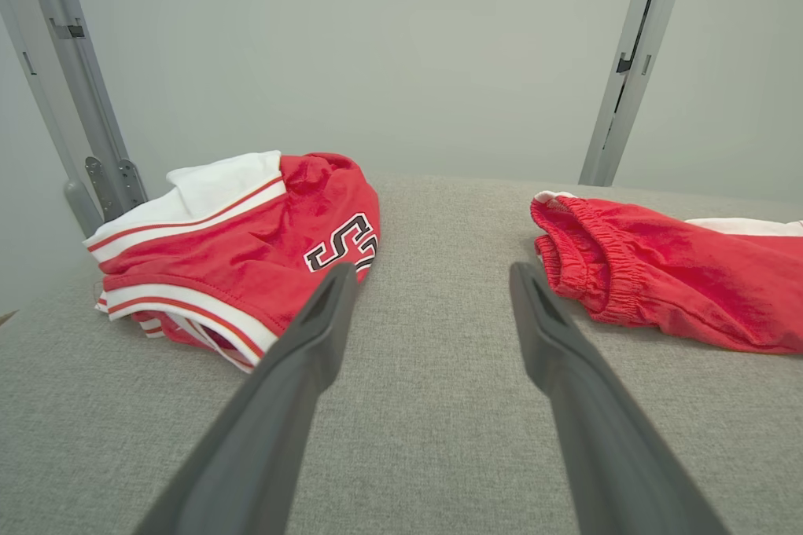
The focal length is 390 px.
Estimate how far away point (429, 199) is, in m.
0.416
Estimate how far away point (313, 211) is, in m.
0.338
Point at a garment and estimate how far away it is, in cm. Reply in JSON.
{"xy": [216, 256], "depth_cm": 23.3}
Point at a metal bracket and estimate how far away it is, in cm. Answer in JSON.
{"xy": [93, 166], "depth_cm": 74.1}
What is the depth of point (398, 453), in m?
0.194
